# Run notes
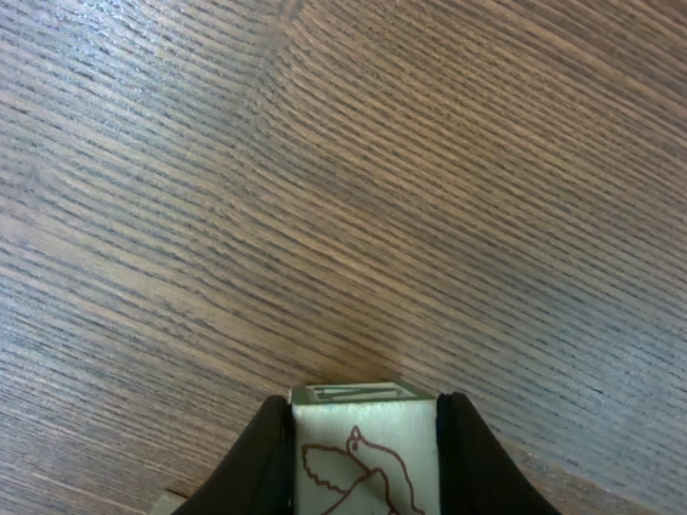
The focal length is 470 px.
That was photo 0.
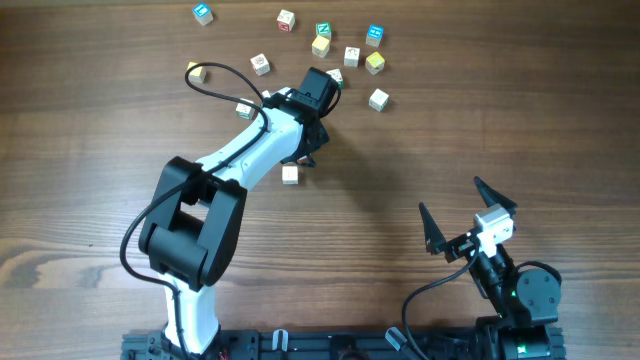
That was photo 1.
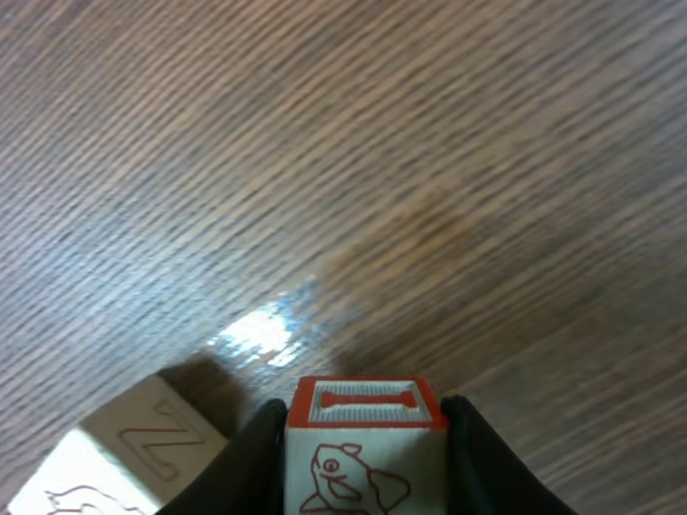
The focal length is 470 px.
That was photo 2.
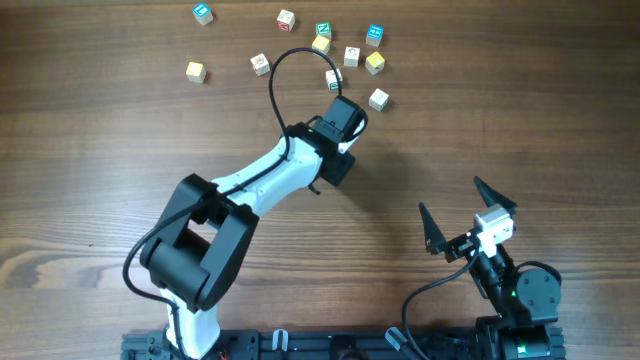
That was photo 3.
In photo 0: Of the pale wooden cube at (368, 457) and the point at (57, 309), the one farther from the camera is the point at (57, 309).
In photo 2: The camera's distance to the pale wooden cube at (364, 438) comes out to 81 millimetres.
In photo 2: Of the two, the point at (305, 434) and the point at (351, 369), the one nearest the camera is the point at (305, 434).
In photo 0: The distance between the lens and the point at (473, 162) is 114 millimetres.
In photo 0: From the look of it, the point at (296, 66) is 109 millimetres from the camera.
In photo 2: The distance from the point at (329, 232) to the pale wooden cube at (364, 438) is 52 millimetres.
